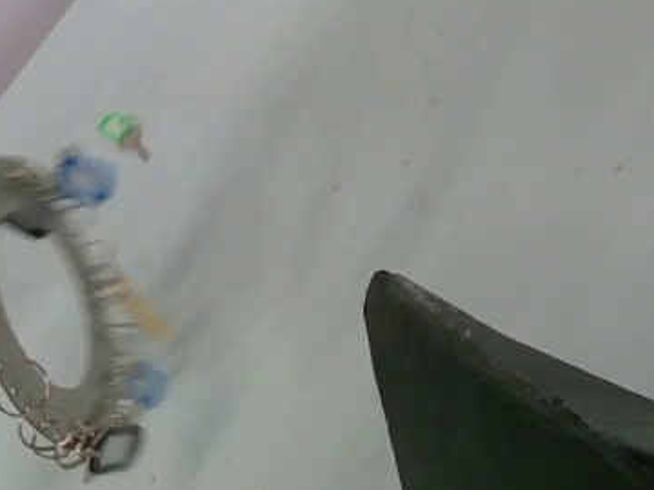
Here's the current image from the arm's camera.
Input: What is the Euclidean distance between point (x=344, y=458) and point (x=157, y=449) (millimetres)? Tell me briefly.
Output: Measured in 3D, the distance from point (x=344, y=458) to point (x=157, y=449) is 122 millimetres.
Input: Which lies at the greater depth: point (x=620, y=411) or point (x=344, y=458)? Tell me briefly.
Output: Comparing how far point (x=620, y=411) and point (x=344, y=458) are from the camera, the farther is point (x=344, y=458).
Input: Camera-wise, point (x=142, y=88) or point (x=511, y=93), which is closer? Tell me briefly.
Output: Of the two, point (x=142, y=88) and point (x=511, y=93), the one nearest the camera is point (x=511, y=93).
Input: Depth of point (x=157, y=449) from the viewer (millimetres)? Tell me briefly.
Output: Measured from the camera, point (x=157, y=449) is 474 millimetres away.
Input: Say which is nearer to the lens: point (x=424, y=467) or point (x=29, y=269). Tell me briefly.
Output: Of point (x=29, y=269) and point (x=424, y=467), the one nearer the lens is point (x=424, y=467).
